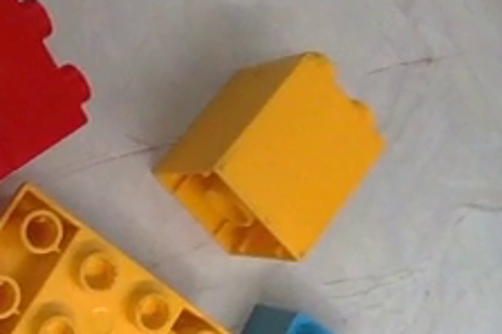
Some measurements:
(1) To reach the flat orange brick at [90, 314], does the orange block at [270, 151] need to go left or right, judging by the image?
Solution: Left
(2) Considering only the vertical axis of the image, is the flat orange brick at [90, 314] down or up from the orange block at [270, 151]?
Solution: Down
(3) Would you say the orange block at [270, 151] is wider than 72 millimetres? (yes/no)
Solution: No
